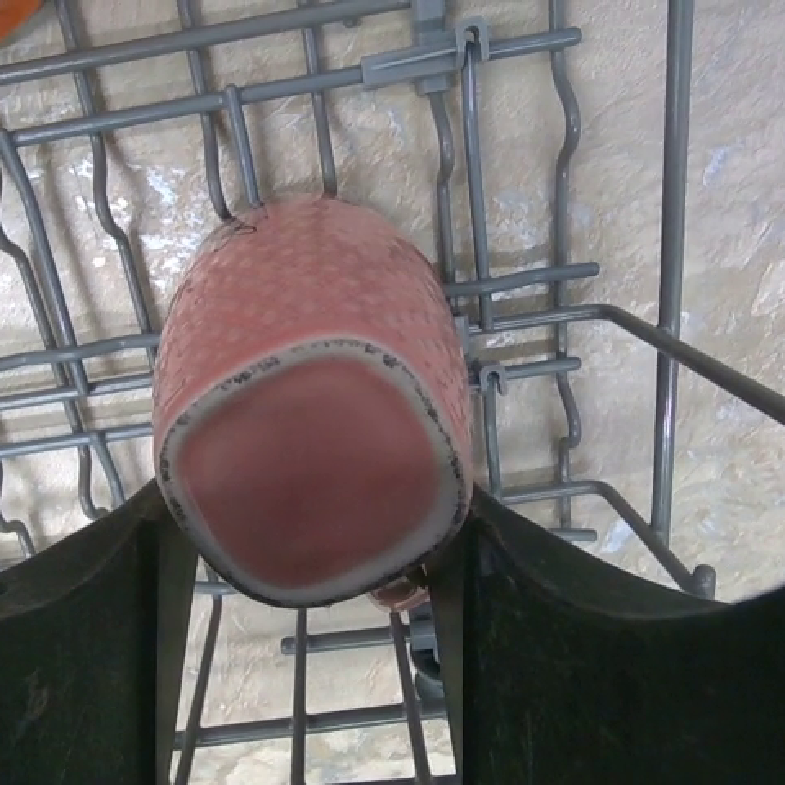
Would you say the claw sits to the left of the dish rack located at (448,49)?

Yes

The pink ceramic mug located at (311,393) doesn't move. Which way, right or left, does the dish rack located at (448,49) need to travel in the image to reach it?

left

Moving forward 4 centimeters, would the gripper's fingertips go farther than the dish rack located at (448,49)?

No

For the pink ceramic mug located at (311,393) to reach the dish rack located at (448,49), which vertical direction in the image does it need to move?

up

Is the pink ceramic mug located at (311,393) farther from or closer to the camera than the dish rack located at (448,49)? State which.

closer

